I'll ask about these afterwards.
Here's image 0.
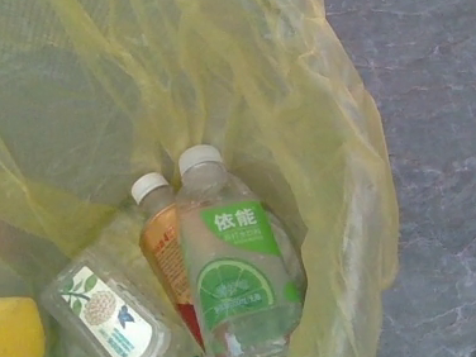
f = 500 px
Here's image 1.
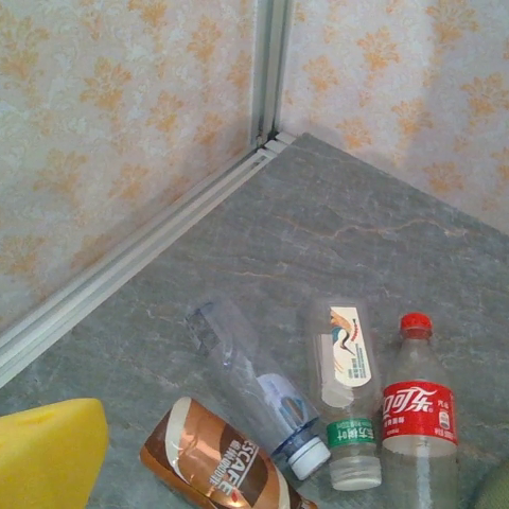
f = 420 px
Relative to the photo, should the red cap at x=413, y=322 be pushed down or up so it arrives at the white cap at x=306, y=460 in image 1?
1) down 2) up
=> 1)
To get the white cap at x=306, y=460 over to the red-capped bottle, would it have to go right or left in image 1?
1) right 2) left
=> 1)
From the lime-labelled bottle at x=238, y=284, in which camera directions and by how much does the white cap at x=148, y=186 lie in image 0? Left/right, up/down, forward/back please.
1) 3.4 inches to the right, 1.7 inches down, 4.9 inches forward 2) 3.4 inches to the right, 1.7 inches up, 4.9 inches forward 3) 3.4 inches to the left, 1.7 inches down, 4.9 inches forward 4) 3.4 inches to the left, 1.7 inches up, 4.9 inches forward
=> 4)
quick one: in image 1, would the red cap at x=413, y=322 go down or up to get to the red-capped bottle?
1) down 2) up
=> 1)
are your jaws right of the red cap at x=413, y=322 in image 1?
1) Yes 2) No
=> 2)
